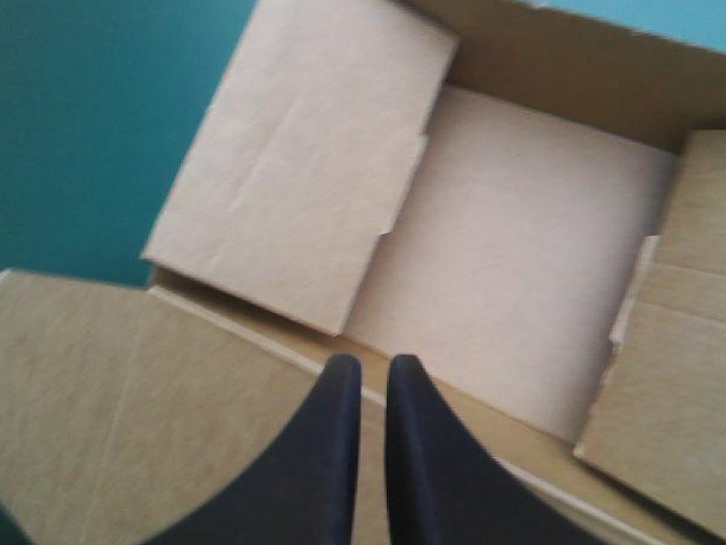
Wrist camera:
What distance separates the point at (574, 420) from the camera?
Close to 326 mm.
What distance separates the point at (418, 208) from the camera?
Close to 362 mm.
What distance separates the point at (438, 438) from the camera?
Close to 88 mm.
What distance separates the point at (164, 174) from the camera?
Close to 399 mm.
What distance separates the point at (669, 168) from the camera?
Close to 339 mm.
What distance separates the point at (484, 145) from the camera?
Close to 361 mm.
